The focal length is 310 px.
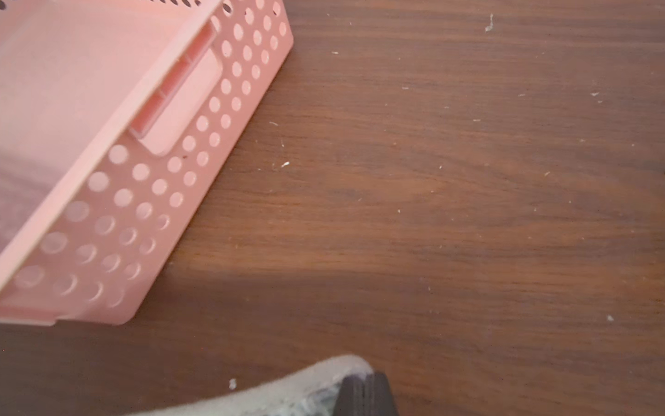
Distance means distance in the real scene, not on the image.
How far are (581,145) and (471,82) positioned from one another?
0.087m

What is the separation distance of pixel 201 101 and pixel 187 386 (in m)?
0.160

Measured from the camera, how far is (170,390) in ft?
0.600

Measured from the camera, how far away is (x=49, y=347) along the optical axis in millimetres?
209

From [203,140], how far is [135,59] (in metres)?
0.163

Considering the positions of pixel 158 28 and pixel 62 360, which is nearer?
pixel 62 360

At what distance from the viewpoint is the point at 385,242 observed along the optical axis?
7.68 inches

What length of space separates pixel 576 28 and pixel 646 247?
175 mm

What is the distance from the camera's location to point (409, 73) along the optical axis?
252mm

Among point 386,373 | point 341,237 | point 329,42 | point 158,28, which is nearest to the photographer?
point 386,373

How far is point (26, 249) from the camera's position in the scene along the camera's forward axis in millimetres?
135

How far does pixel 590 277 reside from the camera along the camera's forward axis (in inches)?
6.43

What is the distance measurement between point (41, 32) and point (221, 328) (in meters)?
0.381

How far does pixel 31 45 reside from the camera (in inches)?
13.78

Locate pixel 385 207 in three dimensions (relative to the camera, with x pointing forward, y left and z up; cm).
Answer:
(20.5, -3.6, 0.0)

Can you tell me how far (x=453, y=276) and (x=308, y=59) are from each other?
8.31 inches

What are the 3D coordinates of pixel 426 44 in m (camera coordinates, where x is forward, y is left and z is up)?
(0.264, -0.081, 0.130)

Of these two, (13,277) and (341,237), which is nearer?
(13,277)

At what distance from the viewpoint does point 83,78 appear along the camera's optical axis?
0.310 metres

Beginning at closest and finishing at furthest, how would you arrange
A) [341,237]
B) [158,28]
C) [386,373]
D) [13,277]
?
1. [13,277]
2. [386,373]
3. [341,237]
4. [158,28]

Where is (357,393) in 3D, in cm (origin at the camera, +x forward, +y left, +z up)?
(8.1, -0.7, -4.6)

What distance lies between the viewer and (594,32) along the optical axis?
23.7cm

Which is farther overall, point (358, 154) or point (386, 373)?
point (358, 154)
